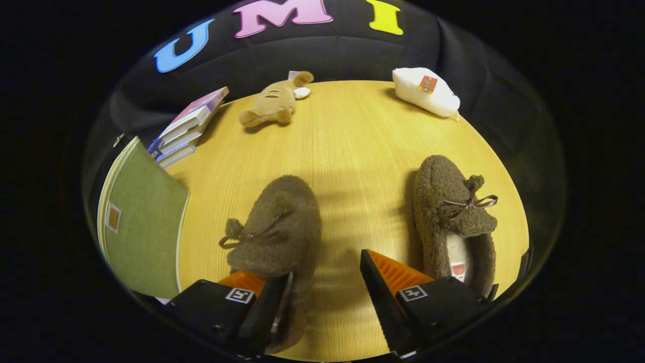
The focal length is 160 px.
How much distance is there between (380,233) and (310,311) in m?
0.137

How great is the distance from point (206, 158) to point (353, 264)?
37.8 cm

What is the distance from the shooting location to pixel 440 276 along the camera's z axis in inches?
3.84

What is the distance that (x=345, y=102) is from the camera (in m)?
0.360

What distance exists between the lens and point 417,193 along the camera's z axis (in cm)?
16.4

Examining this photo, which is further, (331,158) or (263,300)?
(331,158)

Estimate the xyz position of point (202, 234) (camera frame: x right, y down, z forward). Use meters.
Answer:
(-0.201, 0.085, 0.201)

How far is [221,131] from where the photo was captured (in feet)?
1.180

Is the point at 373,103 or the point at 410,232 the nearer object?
the point at 410,232

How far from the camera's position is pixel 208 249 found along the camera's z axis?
186 mm

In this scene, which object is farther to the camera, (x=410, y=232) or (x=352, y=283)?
(x=410, y=232)

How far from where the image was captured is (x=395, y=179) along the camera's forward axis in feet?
0.727

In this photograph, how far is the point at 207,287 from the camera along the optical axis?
5.7cm

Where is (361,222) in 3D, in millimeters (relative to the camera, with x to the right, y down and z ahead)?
(41, 48, 193)

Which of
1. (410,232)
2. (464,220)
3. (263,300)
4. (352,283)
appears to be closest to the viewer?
(263,300)

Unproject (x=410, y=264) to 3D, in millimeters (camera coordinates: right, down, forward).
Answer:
(97, 102, 155)

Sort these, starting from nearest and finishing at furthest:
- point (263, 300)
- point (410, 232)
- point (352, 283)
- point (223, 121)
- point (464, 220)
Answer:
1. point (263, 300)
2. point (464, 220)
3. point (352, 283)
4. point (410, 232)
5. point (223, 121)

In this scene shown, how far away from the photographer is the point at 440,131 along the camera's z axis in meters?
0.275

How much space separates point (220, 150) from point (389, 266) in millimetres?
387

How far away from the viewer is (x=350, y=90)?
0.405 meters

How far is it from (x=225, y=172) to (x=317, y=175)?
0.179 m

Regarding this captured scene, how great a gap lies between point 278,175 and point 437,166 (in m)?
0.220

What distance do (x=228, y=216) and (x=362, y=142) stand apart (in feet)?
0.844
